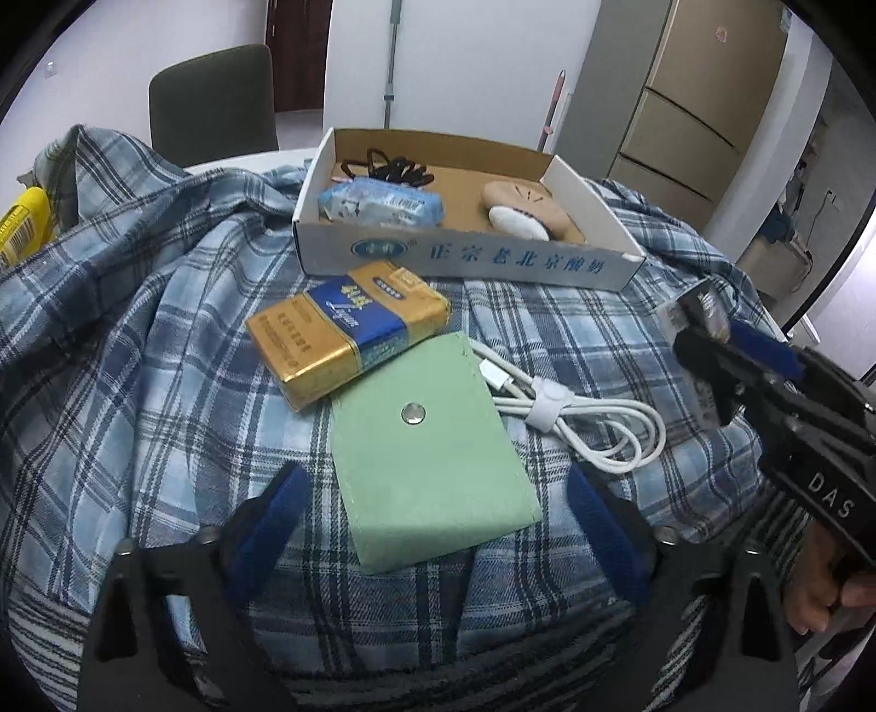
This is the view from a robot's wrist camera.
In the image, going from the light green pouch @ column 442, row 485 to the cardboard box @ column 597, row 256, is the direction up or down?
up
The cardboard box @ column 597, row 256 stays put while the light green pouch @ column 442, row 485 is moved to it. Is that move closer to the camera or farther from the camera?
farther
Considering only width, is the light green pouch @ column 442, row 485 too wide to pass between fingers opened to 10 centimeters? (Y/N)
N
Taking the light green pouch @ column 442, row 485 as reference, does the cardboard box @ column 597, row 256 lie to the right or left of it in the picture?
right
